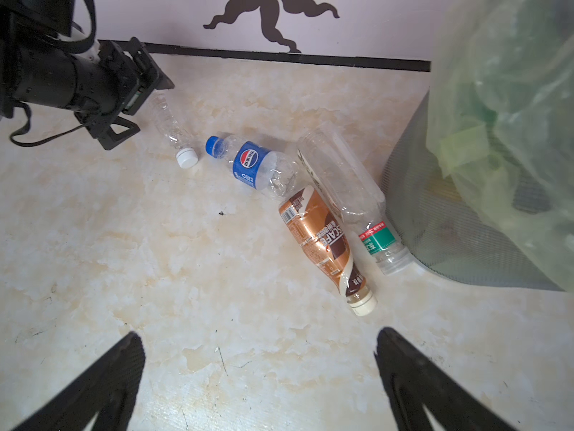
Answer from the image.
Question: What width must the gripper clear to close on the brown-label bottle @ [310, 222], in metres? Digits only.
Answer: 0.048

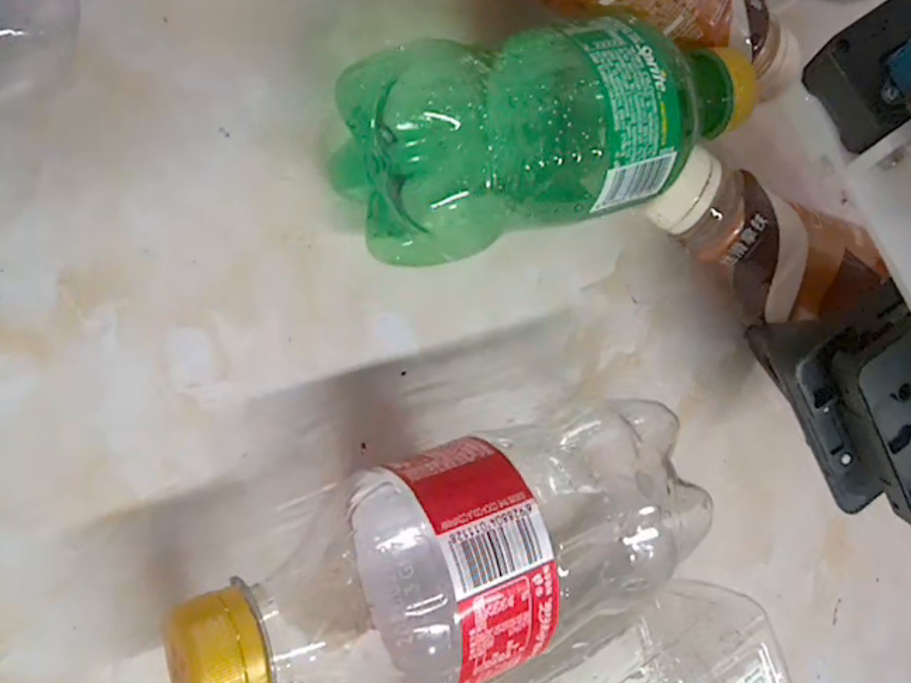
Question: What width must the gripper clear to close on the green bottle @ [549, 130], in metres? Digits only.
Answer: 0.055

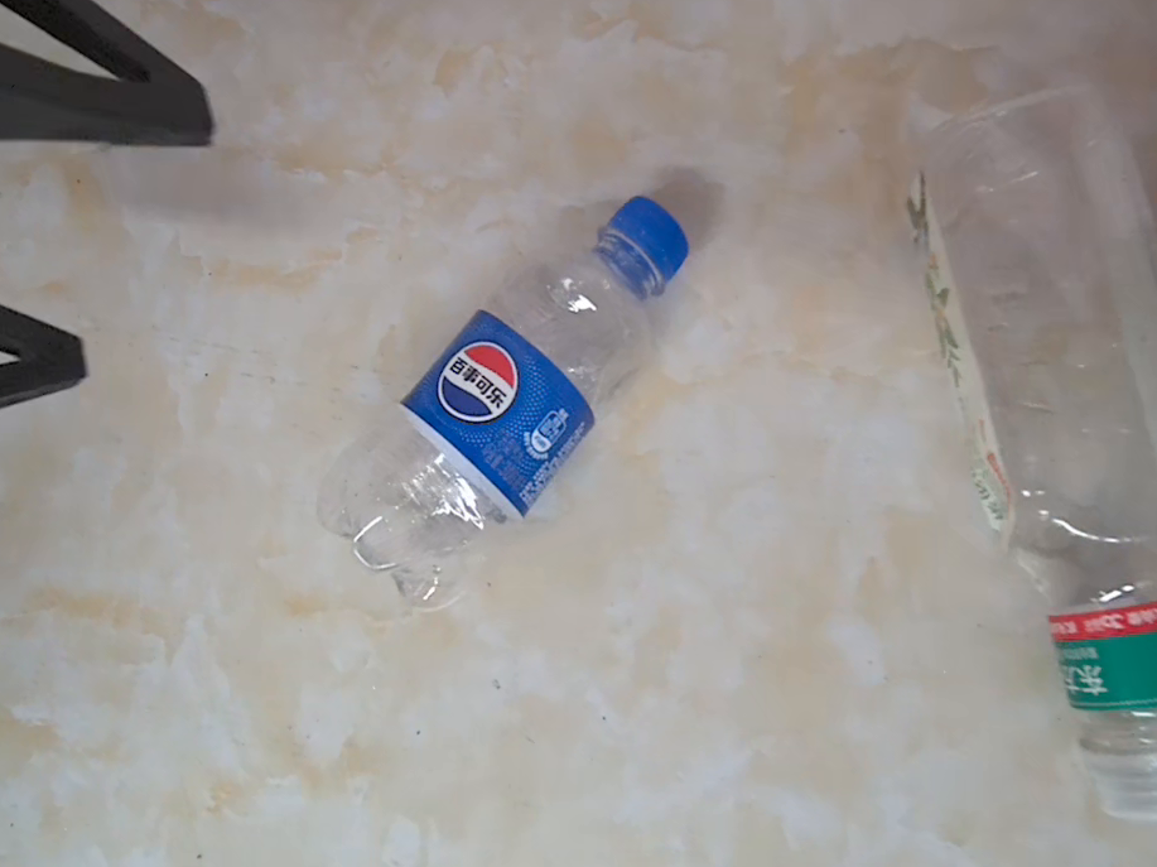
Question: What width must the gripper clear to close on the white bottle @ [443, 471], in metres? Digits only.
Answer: 0.053

